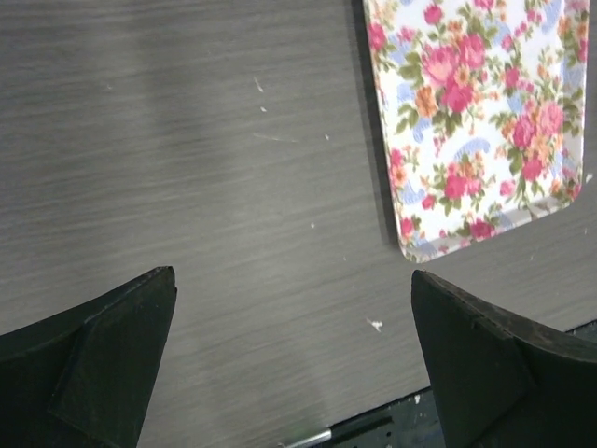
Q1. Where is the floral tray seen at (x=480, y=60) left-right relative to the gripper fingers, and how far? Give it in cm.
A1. 15.8 centimetres to the right

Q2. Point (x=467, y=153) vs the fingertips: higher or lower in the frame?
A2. higher

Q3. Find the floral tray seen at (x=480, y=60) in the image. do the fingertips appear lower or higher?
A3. lower

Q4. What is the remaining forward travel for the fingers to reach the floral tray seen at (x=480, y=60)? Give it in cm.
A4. 24.4 centimetres

